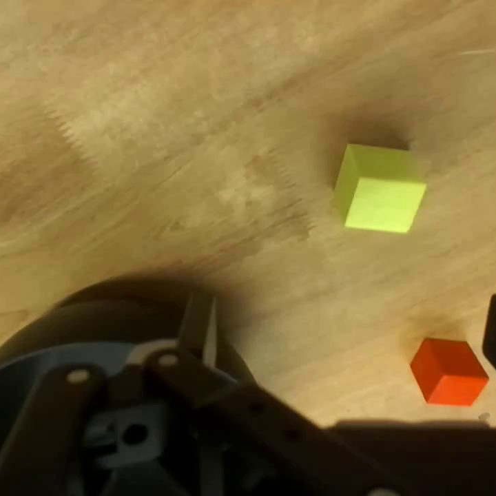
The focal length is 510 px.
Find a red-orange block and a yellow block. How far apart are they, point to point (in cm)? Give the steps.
Red-orange block: pixel (446, 367), depth ≈ 32.0 cm
Yellow block: pixel (379, 188), depth ≈ 24.0 cm
Difference across the image ≈ 12.1 cm
Depth difference = 32.0 - 24.0 = 8.0 cm
Total distance = sqrt(difference across the image^2 + depth difference^2) = sqrt(12.1^2 + 8.0^2) = 14.5 cm
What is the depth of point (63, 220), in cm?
26.4
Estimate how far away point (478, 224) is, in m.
0.29
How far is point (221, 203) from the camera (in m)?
0.27
